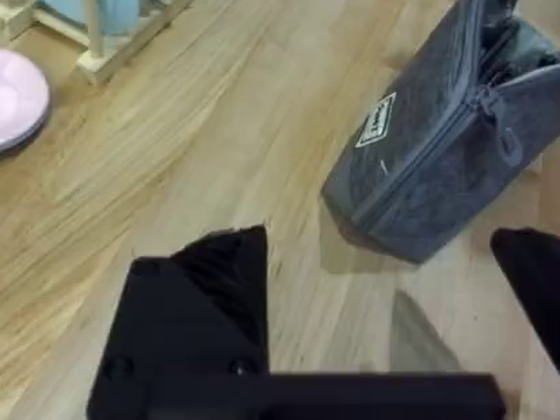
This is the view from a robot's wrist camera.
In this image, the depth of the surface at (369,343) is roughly 27 centimetres.
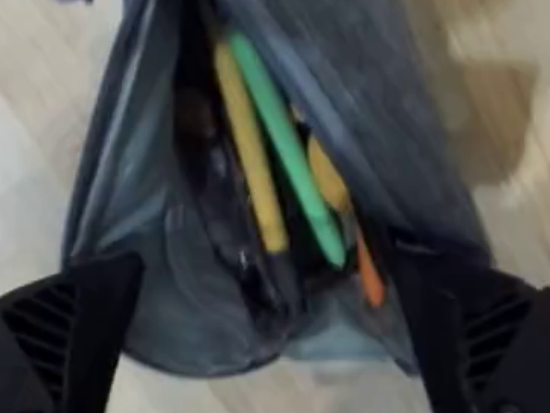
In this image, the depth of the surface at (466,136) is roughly 23 centimetres.
